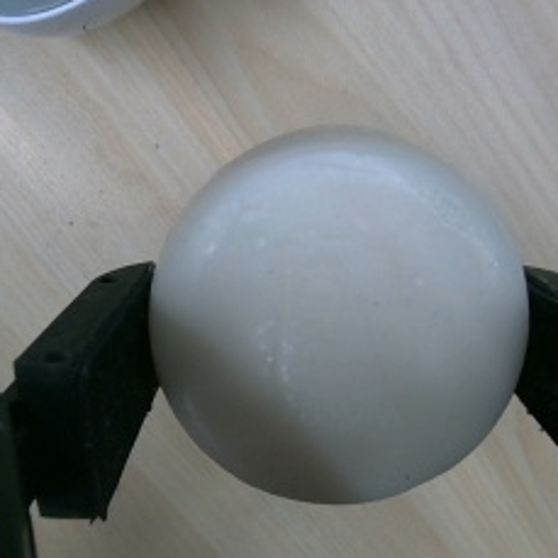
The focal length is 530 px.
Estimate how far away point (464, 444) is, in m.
0.080
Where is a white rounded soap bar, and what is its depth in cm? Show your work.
Position in the image: (339, 293)
Edge pixels: (205, 451), (468, 187)
Apparent size = √((468 − 205)² + (451 − 187)²) = 373 px
Actual size ≈ 5.7 cm
Distance = focal length × actual size ÷ apparent size = 530 × 5.7 ÷ 373 = 8.1 cm
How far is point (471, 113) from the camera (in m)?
0.192
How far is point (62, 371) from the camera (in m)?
0.063
